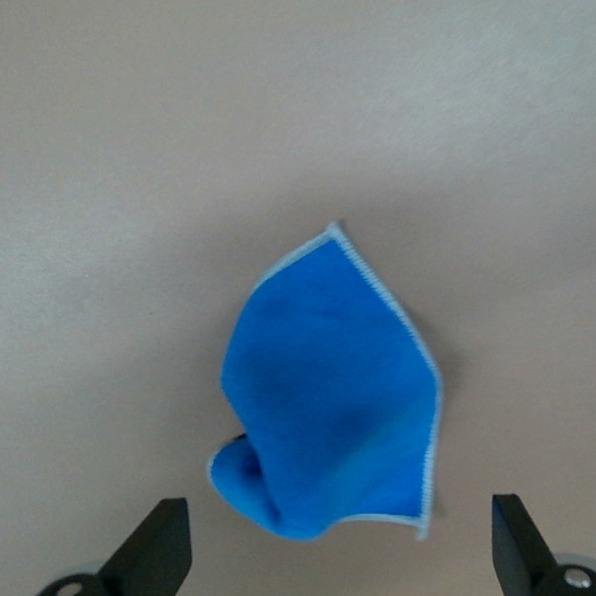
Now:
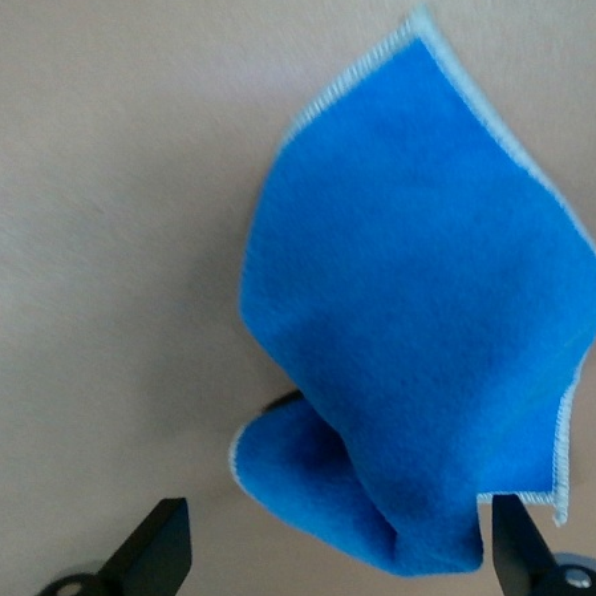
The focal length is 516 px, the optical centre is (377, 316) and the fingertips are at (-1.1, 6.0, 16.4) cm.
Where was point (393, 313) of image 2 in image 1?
[297, 391]
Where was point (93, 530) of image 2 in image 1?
[121, 507]
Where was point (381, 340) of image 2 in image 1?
[288, 405]
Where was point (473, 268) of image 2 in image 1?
[348, 370]
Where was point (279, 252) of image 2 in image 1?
[244, 350]
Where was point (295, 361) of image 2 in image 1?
[242, 413]
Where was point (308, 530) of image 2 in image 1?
[240, 510]
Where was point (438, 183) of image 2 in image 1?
[340, 317]
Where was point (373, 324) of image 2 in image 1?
[285, 396]
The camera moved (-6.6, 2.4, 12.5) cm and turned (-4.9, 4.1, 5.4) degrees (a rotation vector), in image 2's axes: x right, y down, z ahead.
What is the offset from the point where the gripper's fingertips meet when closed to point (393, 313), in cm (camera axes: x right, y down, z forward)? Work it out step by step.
In image 1: (297, 391)
Lens distortion: small
Corrected for the turn = (297, 391) rotated by (4.9, -4.1, -5.4) degrees = (265, 356)
Disparity in x = 265 - 393 = -128 px
Pixels from centre = 265 - 377 = -112 px
Depth = (focal length * move right - pixels from centre * move ahead) / disparity = (516 * (-6.6) - (-112) * 12.5) / (-128) = (-3405.6 - (-1400)) / (-128) = -2005.6 / (-128) = 15.7 cm
Right of the camera = (x - centre x) * depth / focal length = (393 - 377) * 15.7 / 516 = 0.5 cm
Down from the camera = (y - centre y) * depth / focal length = (313 - 316) * 15.7 / 516 = -0.1 cm
From the fingertips = (right, down, depth) - fingertips = (0.5, -0.1, 15.7) - (-1.1, 6.0, 16.4) = (1.6, -6.1, -0.7) cm
Would closing now pinch that exact spot? no
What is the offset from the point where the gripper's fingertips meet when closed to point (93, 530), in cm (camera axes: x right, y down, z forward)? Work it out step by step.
In image 1: (121, 507)
Lens distortion: too large to triangulate
Depth by eye: about 23.7 cm
Right of the camera: about -13.2 cm
Down from the camera: about 10.0 cm
From the fingertips = (right, down, depth) - fingertips = (-13.2, 10.0, 23.7) - (-1.1, 6.0, 16.4) = (-12.1, 4.0, 7.3) cm
Would closing now pinch that exact spot? no
